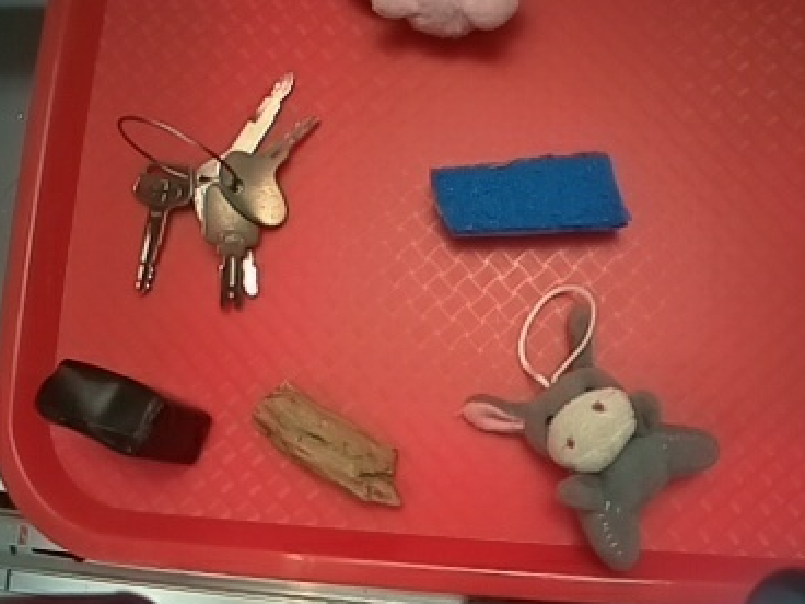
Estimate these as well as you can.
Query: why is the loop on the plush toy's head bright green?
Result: it's not green, it's whitish
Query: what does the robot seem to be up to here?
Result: it looks like it's getting ready to pick up or sort small things on a tray, though nothing is being held yet.
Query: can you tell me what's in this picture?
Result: a red tray holds a bunch of keys, a blue spongy block, a grey plush animal, a brown woody-looking piece, a black shiny object and part of something pale and fluffy.
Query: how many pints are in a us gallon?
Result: 8 pints
Query: Does the box at (x=121, y=412) stretch wider than 1 cm? Return a boolean.
Result: true
Query: In the real world, how long is the box at (x=121, y=412)? Reply in plain English.
Result: The longest side of the box at (x=121, y=412) is approximately 6.1 cm.
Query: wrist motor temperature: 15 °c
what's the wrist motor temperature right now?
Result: the wrist motor is at 15 °c.
